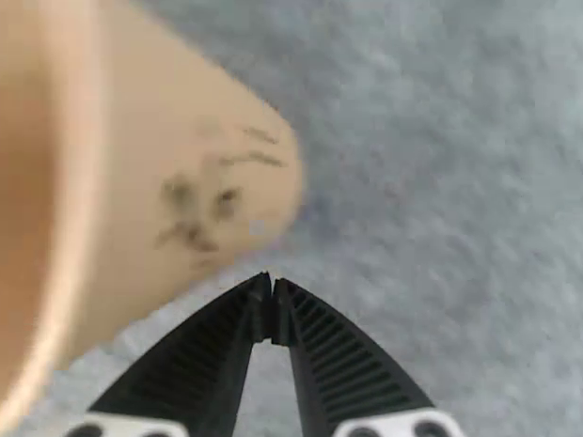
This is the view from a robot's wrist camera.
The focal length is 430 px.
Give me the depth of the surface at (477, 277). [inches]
The surface at (477, 277) sits about 6.4 in away.
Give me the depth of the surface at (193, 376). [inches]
The surface at (193, 376) sits about 3.5 in away.
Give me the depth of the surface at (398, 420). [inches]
The surface at (398, 420) sits about 3.0 in away.
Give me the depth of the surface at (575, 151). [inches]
The surface at (575, 151) sits about 6.3 in away.
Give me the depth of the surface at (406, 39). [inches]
The surface at (406, 39) sits about 5.8 in away.
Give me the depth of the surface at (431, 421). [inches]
The surface at (431, 421) sits about 3.0 in away.
